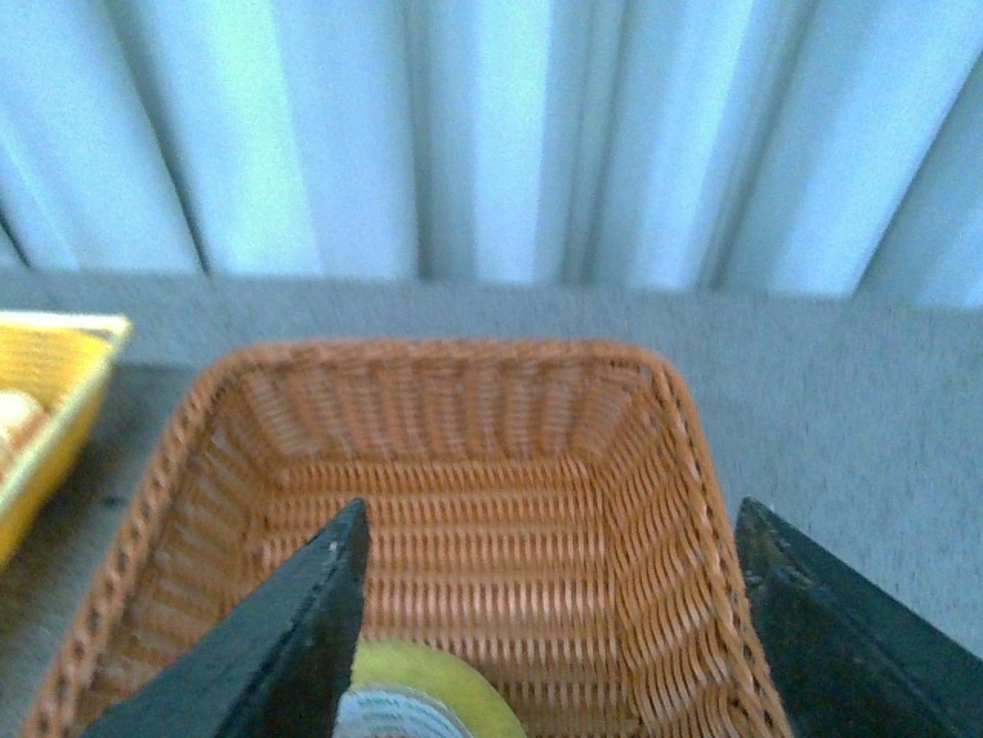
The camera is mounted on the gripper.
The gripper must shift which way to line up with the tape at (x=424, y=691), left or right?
left
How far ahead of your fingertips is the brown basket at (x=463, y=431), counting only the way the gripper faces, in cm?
approximately 19.6 cm
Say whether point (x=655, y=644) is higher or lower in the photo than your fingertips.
lower
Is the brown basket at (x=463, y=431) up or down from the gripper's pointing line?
down
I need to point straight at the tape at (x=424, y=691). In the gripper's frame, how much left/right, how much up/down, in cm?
3.0 cm to the left, 12.1 cm down
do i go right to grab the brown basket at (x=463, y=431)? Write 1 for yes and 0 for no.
0
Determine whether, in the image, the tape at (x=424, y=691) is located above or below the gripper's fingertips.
below
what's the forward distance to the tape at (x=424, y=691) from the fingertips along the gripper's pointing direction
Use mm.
approximately 46 mm
